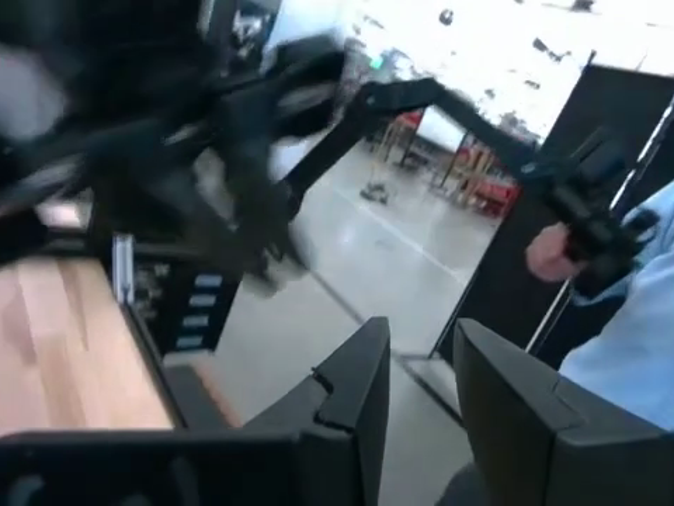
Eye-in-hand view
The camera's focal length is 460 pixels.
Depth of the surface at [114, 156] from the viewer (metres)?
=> 0.185
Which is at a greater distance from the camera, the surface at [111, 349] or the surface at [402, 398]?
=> surface at [402, 398]
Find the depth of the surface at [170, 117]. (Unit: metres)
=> 0.203
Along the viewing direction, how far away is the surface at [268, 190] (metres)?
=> 0.202
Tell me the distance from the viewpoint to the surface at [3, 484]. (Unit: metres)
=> 0.039
